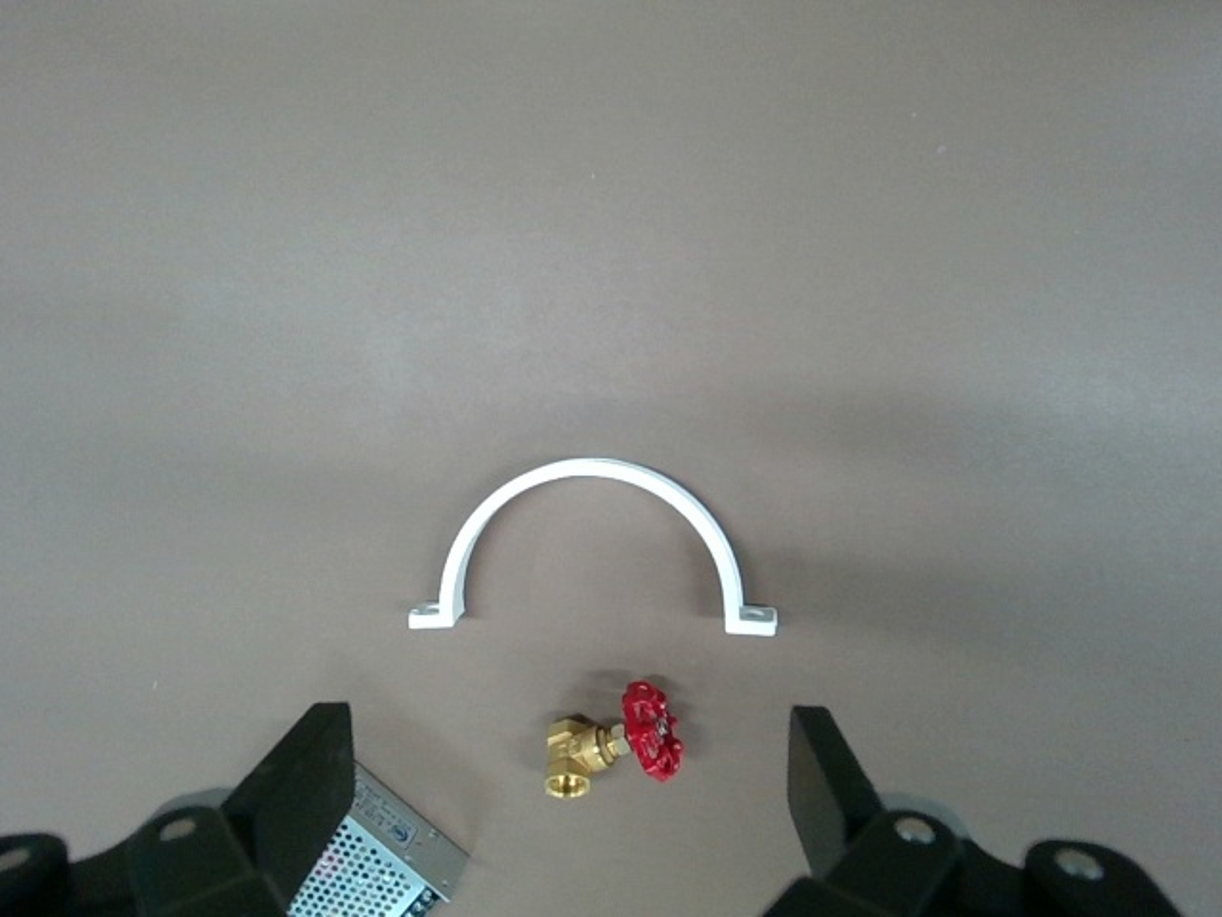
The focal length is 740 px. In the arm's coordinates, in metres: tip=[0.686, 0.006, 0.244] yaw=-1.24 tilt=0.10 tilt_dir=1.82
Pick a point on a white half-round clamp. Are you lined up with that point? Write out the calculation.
White half-round clamp: at (745, 619)
Spot straight below the gripper: (645, 542)
Offset right in the image ≈ 0.053 m
Offset up in the image ≈ -0.037 m
Image right, in the arm's axes = (cos(yaw), sin(yaw)) = (cos(-1.24), sin(-1.24)) = (0.325, -0.946)
Image up, in the arm's axes = (-sin(yaw), cos(yaw)) = (0.946, 0.325)
Move = offset right × image right + offset up × image up = 0.053 × (0.325, -0.946) + (-0.037) × (0.946, 0.325) = (-0.018, -0.062) m
Target = tip + move = (0.686, 0.006) + (-0.018, -0.062) = (0.668, -0.056) m
Length of the move = √((-0.018)² + (-0.062)²) = 0.065 m
Lined up (within 0.02 m)? 0.065 ≥ 0.02, so no
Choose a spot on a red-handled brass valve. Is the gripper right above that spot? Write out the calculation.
Red-handled brass valve: at (583, 746)
Spot straight below the gripper: (645, 542)
Offset right in the image ≈ -0.034 m
Offset up in the image ≈ -0.108 m
Image right, in the arm's axes = (cos(yaw), sin(yaw)) = (cos(-1.24), sin(-1.24)) = (0.325, -0.946)
Image up, in the arm's axes = (-sin(yaw), cos(yaw)) = (0.946, 0.325)
Move = offset right × image right + offset up × image up = -0.034 × (0.325, -0.946) + (-0.108) × (0.946, 0.325) = (-0.113, -0.003) m
Target = tip + move = (0.686, 0.006) + (-0.113, -0.003) = (0.573, 0.003) m
Length of the move = √((-0.113)² + (-0.003)²) = 0.113 m
Lined up (within 0.02 m)? 0.113 ≥ 0.02, so no
